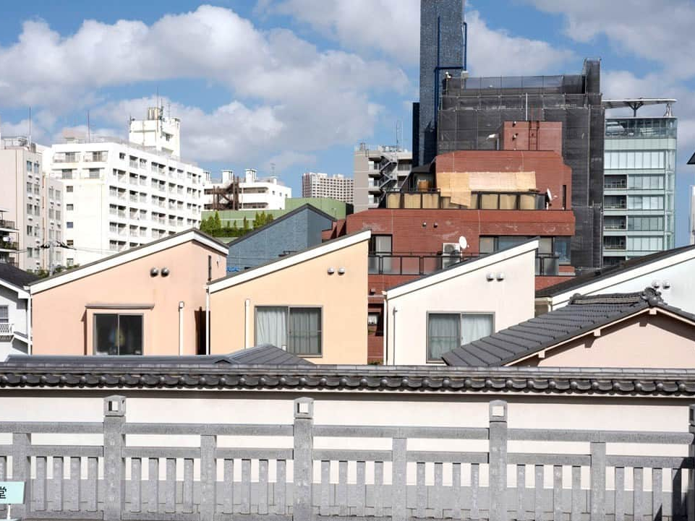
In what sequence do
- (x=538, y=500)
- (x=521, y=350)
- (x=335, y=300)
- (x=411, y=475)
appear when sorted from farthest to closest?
1. (x=335, y=300)
2. (x=521, y=350)
3. (x=411, y=475)
4. (x=538, y=500)

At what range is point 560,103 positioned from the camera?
4830 centimetres

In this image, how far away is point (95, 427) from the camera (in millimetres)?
6625

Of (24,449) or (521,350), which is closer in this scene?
(24,449)

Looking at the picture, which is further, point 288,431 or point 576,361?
point 576,361

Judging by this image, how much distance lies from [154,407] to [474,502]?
3.77m

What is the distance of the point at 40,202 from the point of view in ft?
255

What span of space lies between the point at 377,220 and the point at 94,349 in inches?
588

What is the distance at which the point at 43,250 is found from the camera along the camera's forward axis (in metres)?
78.1

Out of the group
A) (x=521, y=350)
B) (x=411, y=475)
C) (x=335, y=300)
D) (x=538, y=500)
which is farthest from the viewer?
(x=335, y=300)

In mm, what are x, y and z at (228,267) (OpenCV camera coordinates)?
(-4907, 268, 29789)

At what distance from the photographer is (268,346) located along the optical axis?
13.9m

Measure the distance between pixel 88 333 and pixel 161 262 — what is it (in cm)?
244

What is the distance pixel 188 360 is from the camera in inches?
416

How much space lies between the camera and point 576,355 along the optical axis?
1076cm

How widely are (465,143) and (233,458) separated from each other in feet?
144

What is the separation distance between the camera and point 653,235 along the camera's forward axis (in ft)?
249

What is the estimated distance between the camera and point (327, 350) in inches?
702

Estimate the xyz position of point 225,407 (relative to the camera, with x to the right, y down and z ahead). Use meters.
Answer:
(-1.39, 1.68, 8.25)

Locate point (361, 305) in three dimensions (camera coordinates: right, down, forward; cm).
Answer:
(35, 113, 1812)

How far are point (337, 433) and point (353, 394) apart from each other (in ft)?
5.49

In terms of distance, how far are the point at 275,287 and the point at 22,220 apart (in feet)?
217

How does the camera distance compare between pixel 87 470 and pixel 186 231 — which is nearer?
pixel 87 470
